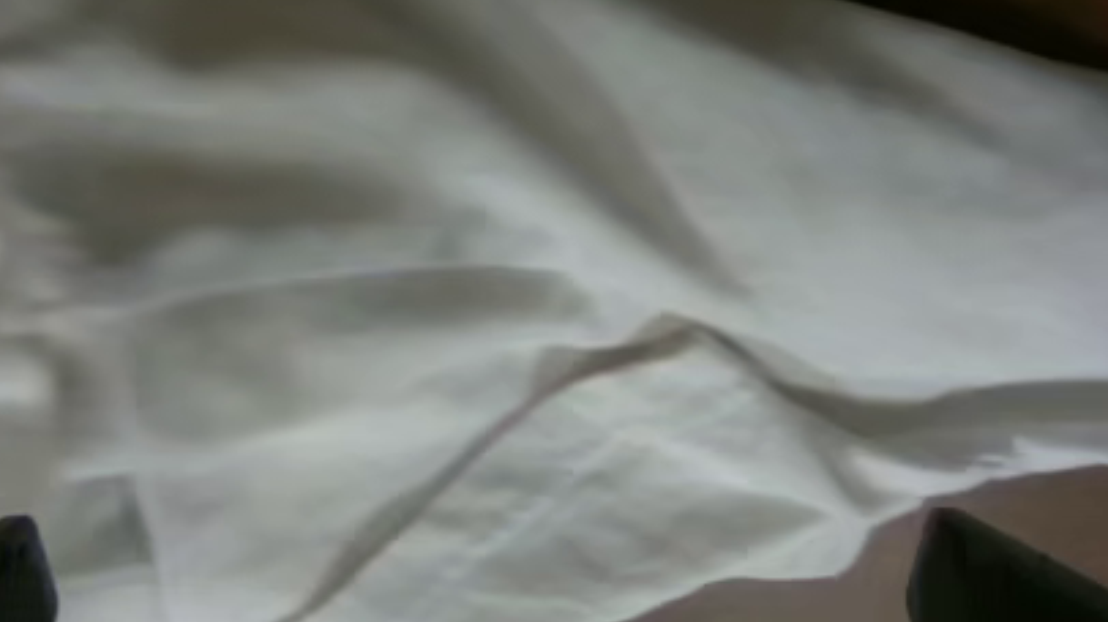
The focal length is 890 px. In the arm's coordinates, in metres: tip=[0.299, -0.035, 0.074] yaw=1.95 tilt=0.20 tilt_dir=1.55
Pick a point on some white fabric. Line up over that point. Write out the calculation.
White fabric: at (465, 271)
Going straight down, the gripper lands at: (411, 240)
Gap right in the image: about 0.010 m
Gap up in the image: about -0.007 m
Image right, in the arm's axes = (cos(yaw), sin(yaw)) = (cos(1.95), sin(1.95)) = (-0.370, 0.929)
Image up, in the arm's axes = (-sin(yaw), cos(yaw)) = (-0.929, -0.370)
Move = gap right * image right + gap up * image up = 0.010 * (-0.370, 0.929) + (-0.007) * (-0.929, -0.370) = (0.003, 0.012) m
Goal = tip + move = (0.299, -0.035) + (0.003, 0.012) = (0.302, -0.023) m
Distance to move = sqrt(0.003^2 + 0.012^2) = 0.012 m
Lined up before the move (within 0.02 m)? 0.012 < 0.02, so yes
